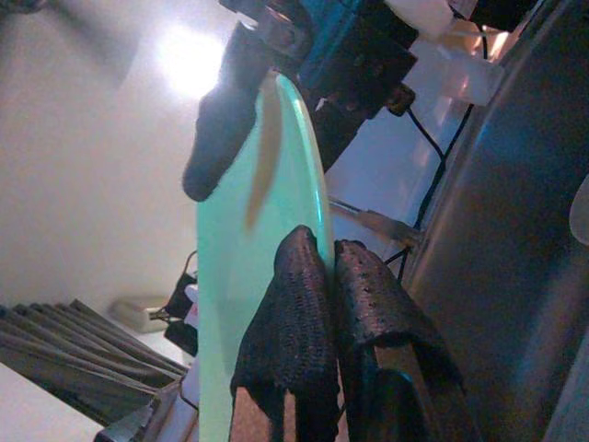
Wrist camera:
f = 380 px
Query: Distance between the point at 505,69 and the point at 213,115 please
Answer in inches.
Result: approximately 19 inches
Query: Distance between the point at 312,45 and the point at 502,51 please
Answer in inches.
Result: approximately 21 inches
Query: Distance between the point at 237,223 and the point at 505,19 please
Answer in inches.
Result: approximately 20 inches
